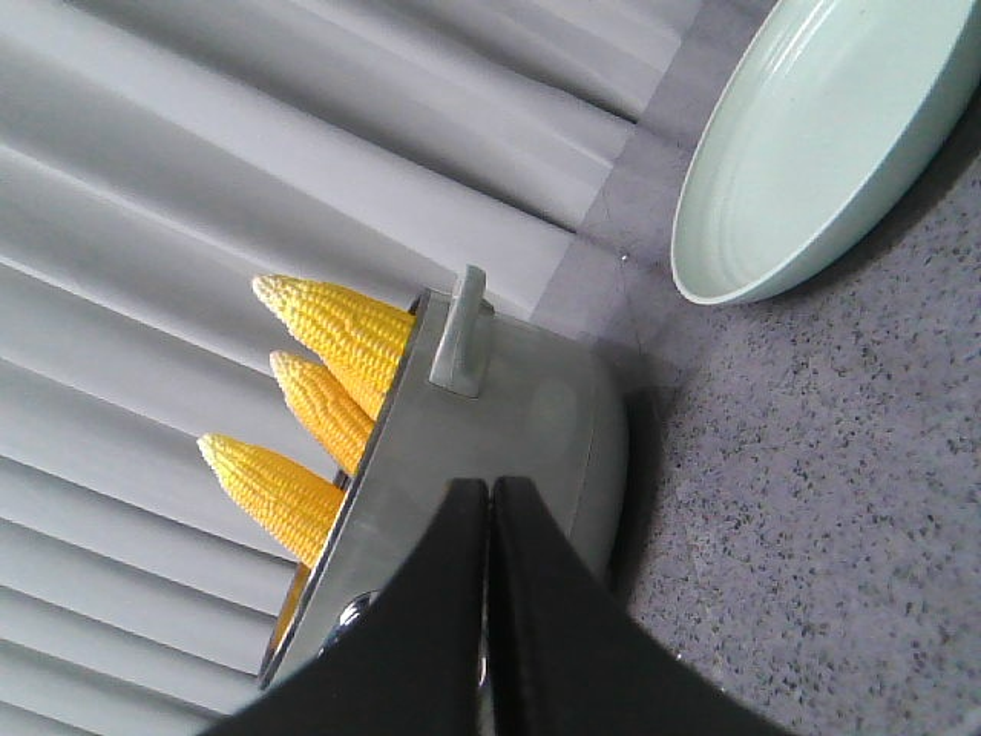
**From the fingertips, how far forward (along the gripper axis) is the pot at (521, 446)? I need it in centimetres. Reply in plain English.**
20.7 cm.

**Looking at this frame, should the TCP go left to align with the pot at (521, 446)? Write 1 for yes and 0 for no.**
0

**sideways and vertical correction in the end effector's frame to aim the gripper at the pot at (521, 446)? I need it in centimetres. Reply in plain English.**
The gripper should go 1.7 cm to the right and 9.8 cm down.

